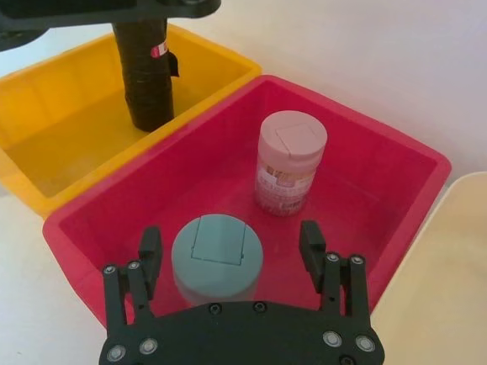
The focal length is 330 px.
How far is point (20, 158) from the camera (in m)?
0.33
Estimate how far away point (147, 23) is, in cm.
27.0
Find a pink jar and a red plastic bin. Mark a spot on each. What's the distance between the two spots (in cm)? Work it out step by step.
Pink jar: pixel (293, 137), depth ≈ 23.8 cm
Red plastic bin: pixel (379, 179), depth ≈ 28.3 cm
Difference across the image ≈ 9.0 cm
Depth difference = 28.3 − 23.8 = 4.5 cm
Distance = √(difference across the image² + depth difference²) = √(9.0² + 4.5²) = 10.1 cm
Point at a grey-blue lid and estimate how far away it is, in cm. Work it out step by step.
Position in the image: (216, 255)
Opposite edges: (172, 260), (261, 254)
Span in the image = √((261 − 172)² + (260 − 254)²) = 89 px
Physical span ≈ 4.7 cm
Depth = focal length × physical span ÷ span in the image = 330 × 4.7 ÷ 89 = 17.4 cm
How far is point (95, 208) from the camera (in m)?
0.22
